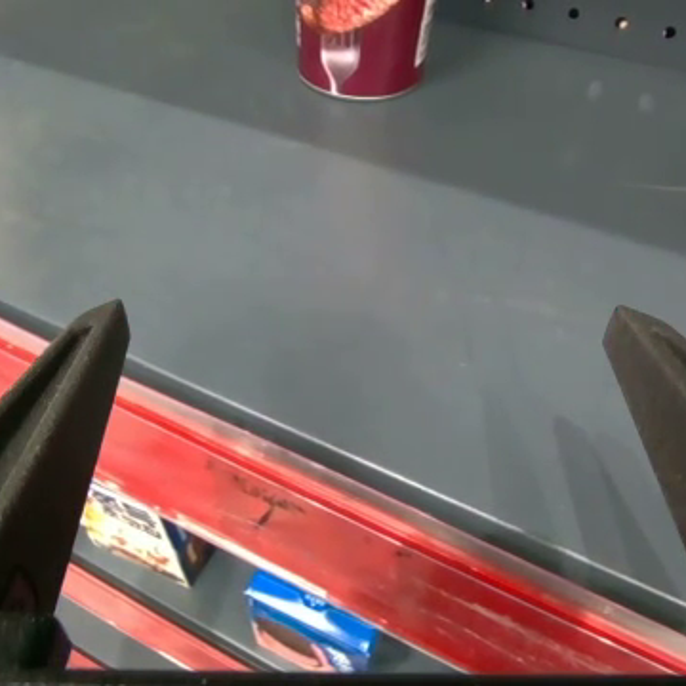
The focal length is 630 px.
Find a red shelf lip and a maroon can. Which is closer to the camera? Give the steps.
Red shelf lip: at (475, 606), depth ≈ 17.0 cm
Maroon can: at (361, 37), depth ≈ 26.8 cm
Comparison: 17.0 < 26.8
Closer to the camera: red shelf lip
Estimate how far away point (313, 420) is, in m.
0.182
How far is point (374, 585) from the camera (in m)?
0.184
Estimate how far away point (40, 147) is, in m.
0.260
